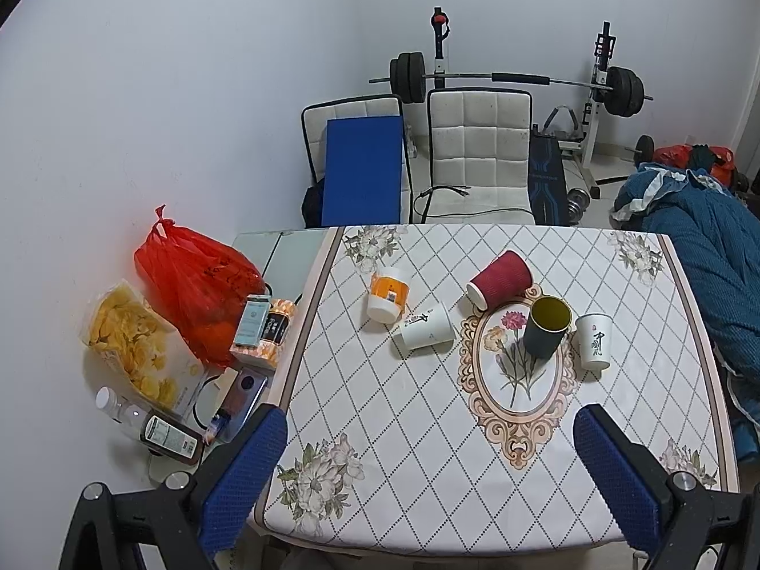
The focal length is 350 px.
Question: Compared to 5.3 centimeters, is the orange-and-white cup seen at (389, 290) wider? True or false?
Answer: true

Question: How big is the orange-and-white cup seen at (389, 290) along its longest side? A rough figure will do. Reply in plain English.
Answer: Estimated 10 centimeters.

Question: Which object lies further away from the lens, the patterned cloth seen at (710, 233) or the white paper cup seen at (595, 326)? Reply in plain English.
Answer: The patterned cloth is deeper.

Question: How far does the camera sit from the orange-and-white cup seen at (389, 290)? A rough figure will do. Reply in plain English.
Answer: It's about 64 centimeters away.

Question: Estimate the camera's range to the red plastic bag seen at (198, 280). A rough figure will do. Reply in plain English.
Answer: Approximately 57 centimeters.

